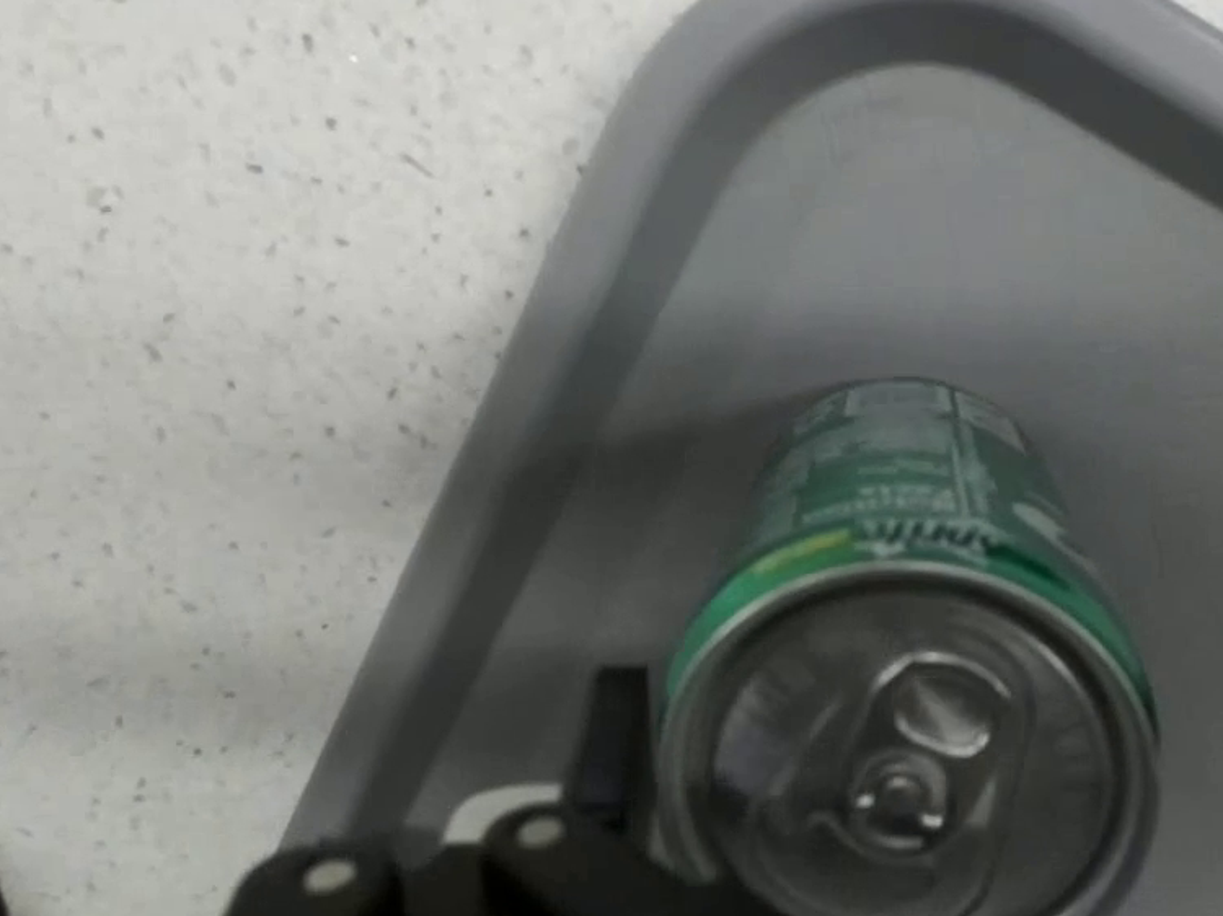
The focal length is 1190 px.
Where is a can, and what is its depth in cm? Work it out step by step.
Pixel: (907, 722)
Edges: (721, 582), (1155, 793)
Span in the image = sqrt((1155 - 721)^2 + (793 - 582)^2) = 483 px
True span ≈ 5.2 cm
Depth = focal length * true span / span in the image = 1190 * 5.2 / 483 = 12.8 cm
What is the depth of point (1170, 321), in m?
0.209
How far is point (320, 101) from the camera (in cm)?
21.3
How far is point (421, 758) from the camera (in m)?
0.255
